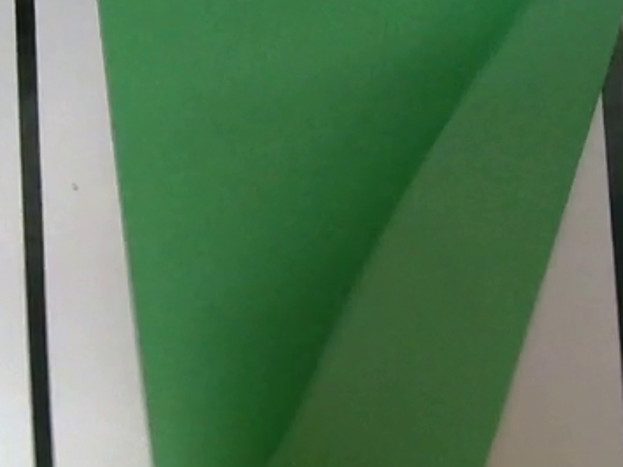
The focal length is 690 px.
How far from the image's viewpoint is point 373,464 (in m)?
0.096

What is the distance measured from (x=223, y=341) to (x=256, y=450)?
0.019m

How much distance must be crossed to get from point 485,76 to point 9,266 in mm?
88

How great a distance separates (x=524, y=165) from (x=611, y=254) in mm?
20

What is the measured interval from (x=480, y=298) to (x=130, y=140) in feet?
0.214

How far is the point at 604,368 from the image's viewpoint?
0.104 m

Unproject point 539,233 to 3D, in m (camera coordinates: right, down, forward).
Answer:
(0.035, 0.000, 0.106)

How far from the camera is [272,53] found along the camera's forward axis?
117 millimetres

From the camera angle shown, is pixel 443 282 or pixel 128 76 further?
pixel 128 76

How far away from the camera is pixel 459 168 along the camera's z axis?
0.333ft

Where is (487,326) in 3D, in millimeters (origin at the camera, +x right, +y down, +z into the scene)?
(26, 14, 103)

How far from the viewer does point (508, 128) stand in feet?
0.337

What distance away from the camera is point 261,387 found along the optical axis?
11.1 cm

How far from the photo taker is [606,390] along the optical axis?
0.104 m

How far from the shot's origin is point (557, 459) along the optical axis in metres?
0.104

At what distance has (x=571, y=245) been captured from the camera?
0.108m

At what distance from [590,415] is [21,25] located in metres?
0.119

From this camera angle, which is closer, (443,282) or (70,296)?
(443,282)

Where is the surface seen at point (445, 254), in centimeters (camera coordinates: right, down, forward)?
(1.9, 0.3, 10.1)

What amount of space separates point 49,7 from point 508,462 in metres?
0.112
